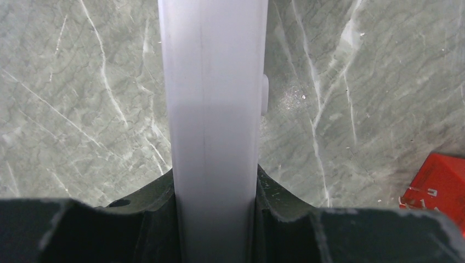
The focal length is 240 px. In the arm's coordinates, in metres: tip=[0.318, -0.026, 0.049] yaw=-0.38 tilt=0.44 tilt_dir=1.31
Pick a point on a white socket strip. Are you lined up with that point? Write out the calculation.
White socket strip: at (214, 82)
Spot straight below the gripper: (222, 160)
Offset right in the picture: about 0.003 m
Offset up in the picture: about 0.064 m
Picture right, in the arm's axes = (cos(yaw), sin(yaw)) = (cos(-0.38), sin(-0.38)) = (0.929, -0.371)
Picture up, in the arm's axes = (-sin(yaw), cos(yaw)) = (0.371, 0.929)
Move = offset right * picture right + offset up * picture up = 0.003 * (0.929, -0.371) + 0.064 * (0.371, 0.929) = (0.027, 0.058) m
Target = tip + move = (0.318, -0.026) + (0.027, 0.058) = (0.345, 0.032) m
Distance to move = sqrt(0.027^2 + 0.058^2) = 0.064 m
Lined up (within 0.02 m)? 0.064 >= 0.02, so no
